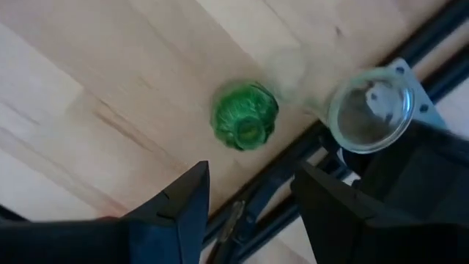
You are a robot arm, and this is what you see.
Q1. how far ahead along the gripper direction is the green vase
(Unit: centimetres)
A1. About 9.5 centimeters.

